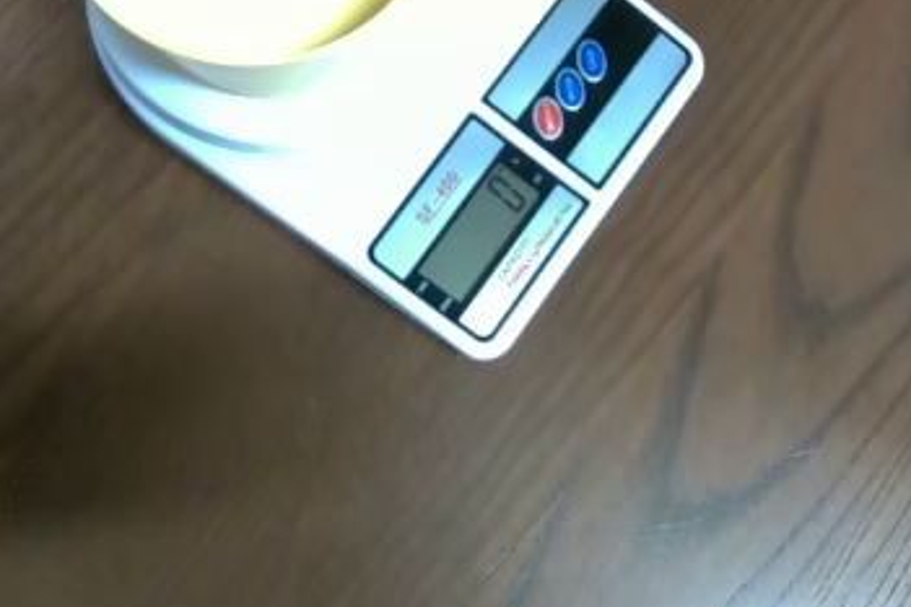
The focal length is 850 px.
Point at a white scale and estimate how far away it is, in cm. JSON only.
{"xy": [447, 159], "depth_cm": 30.9}
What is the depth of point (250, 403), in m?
0.317
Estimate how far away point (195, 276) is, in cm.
32.2
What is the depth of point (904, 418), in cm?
32.4
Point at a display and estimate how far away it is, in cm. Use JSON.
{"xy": [471, 242], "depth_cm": 30.8}
